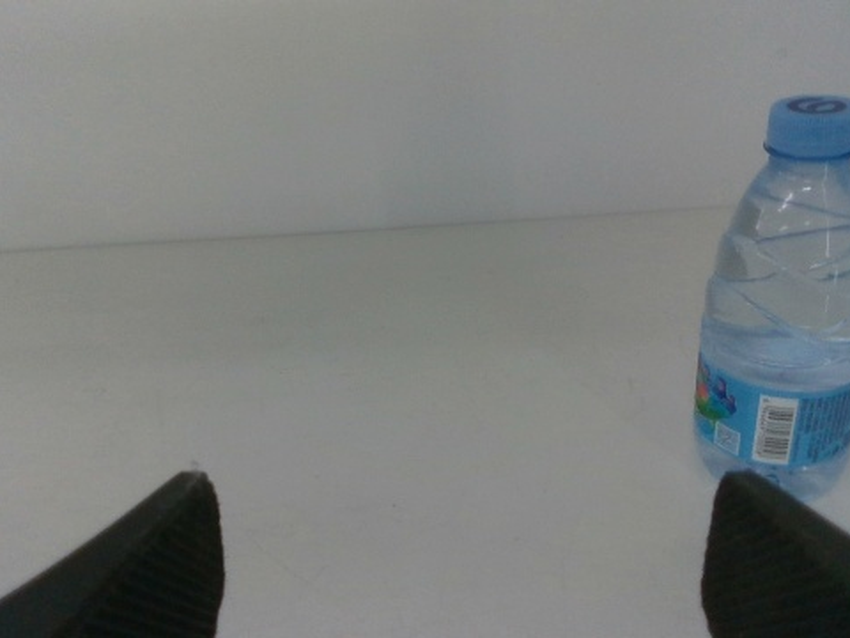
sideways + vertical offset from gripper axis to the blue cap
About 12.6cm to the right and 4.2cm up.
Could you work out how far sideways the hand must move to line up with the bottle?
Best guess: 13.0cm to the right.
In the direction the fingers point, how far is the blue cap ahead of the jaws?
Roughly 17.9cm ahead of the tips.
